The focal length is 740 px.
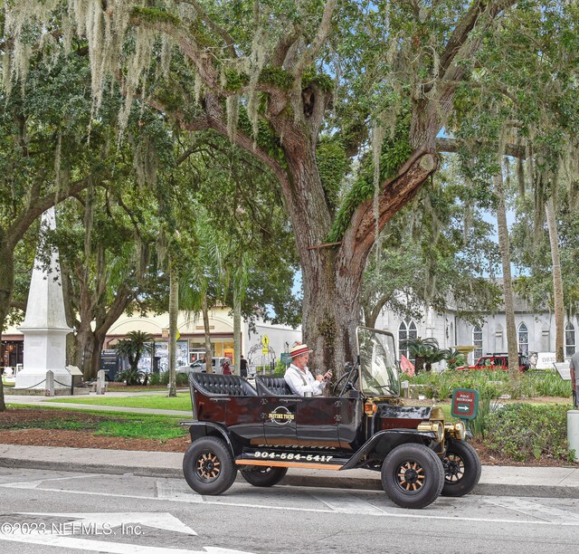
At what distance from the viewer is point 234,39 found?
15555 mm

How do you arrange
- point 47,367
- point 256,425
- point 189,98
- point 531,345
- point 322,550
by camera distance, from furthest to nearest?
point 531,345 > point 47,367 > point 189,98 > point 256,425 > point 322,550

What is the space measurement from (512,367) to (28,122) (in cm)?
1582

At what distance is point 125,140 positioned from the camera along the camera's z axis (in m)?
17.6

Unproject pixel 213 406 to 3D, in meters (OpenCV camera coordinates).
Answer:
(-0.92, 1.57, 8.98)

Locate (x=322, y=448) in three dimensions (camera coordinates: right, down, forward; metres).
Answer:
(0.38, 1.96, 8.48)

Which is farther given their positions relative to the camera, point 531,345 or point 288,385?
point 531,345

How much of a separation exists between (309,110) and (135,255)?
18740mm

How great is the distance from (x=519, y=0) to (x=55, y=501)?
10643 millimetres

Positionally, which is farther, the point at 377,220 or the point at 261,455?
the point at 377,220

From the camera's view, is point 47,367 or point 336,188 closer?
point 336,188

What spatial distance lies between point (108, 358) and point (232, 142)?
118ft

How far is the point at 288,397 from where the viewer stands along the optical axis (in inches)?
335

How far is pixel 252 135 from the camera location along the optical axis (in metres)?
13.7

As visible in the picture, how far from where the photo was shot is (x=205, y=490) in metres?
8.79

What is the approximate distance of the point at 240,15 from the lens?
48.7ft

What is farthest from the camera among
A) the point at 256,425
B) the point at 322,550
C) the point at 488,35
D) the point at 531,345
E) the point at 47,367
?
the point at 531,345

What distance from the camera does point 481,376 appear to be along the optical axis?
27000 millimetres

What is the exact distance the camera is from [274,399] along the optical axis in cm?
862

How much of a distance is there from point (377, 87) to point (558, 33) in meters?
3.82

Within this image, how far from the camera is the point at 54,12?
14.5m

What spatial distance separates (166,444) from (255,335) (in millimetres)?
52701

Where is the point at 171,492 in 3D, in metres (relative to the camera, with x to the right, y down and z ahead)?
(-1.43, 2.61, 9.00)
